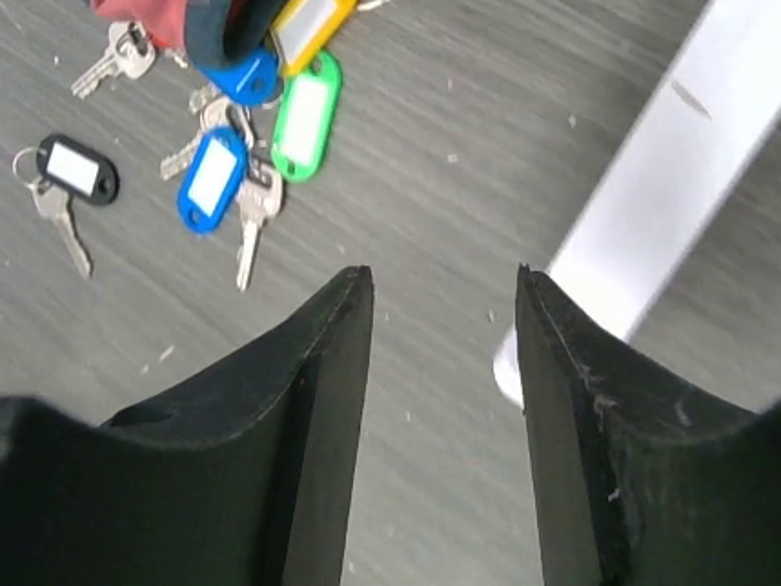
1. Suppose a hand passes sideways just in front of the lens, blocking the bare silver key near (x=51, y=199) later than the green tag near (x=314, y=90). From which side, left or right, did it enter?
A) left
B) right
B)
2. Shove the blue tag near (x=217, y=171) away from the bare silver key near (x=51, y=199): does it go left or right in this picture?
A) left
B) right
B)
